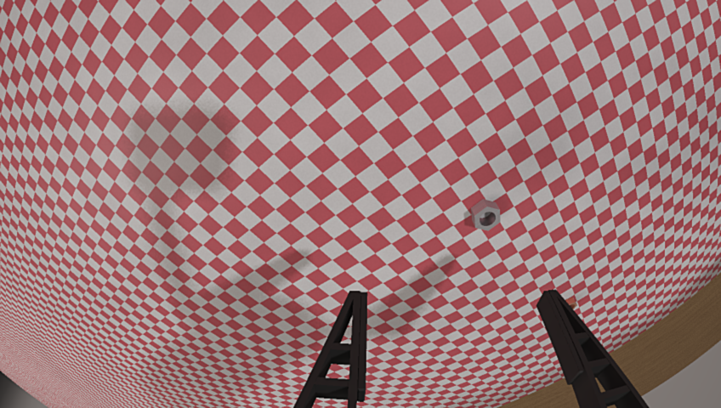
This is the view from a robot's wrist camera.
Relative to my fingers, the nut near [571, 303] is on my right.
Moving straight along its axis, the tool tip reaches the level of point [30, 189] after 4.8 cm.
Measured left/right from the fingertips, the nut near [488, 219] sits 2.6 cm right.
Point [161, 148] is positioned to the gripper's left.
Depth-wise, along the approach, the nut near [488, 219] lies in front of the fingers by 5.1 cm.
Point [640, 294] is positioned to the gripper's right.
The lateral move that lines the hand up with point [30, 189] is 26.5 cm left.
